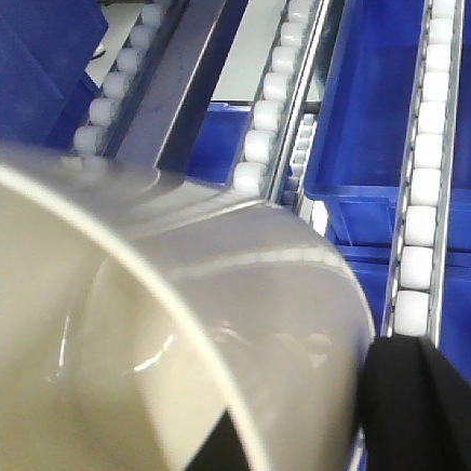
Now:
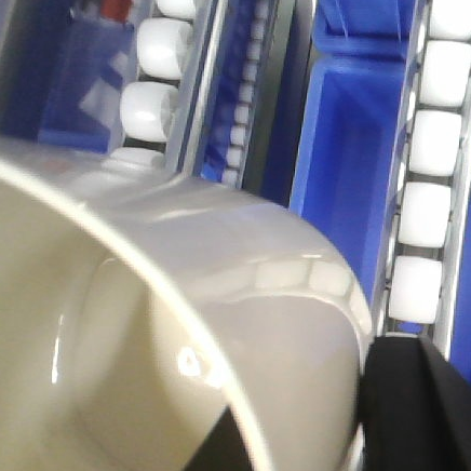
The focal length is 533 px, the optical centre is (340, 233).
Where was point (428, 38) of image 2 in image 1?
[404, 245]
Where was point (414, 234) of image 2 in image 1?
hidden
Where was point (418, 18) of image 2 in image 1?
[397, 233]
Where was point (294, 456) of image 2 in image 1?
moved
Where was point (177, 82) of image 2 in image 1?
hidden
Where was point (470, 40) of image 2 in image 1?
[432, 246]
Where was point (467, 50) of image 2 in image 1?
[430, 252]
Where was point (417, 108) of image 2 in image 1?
[398, 289]
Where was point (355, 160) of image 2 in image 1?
hidden
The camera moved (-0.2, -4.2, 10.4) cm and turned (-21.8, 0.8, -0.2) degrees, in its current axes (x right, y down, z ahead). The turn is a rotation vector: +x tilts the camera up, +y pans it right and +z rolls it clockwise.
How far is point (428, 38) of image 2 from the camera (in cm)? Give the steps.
In image 1: (404, 245)
Lens distortion: small
With the camera's turn undone = (404, 245) rotated by (21.8, -0.8, 0.2) degrees = (401, 34)
Disparity in x = 401 - 428 = -27 px
Pixels from centre = 401 - 340 = 61 px
Depth = (focal length * move right - pixels from centre * move ahead) / disparity = (533 * (-0.2) - 61 * 10.4) / (-27) = (-106.6 - 634.4) / (-27) = -741 / (-27) = 27.4 cm
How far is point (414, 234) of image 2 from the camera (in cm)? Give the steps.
In image 1: hidden, so can't triangulate
Depth ~ 25.0 cm
